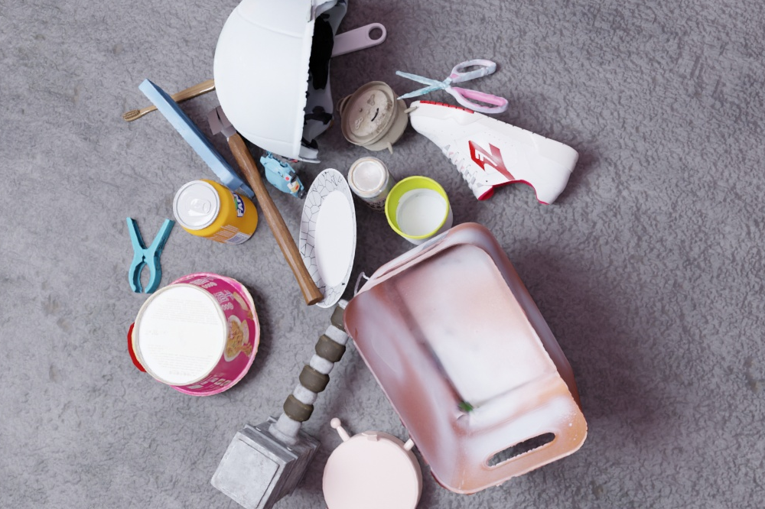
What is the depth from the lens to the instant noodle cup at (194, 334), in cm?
98.0
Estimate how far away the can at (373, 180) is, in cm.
95.6
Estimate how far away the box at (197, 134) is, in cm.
103.4
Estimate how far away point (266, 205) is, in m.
0.97
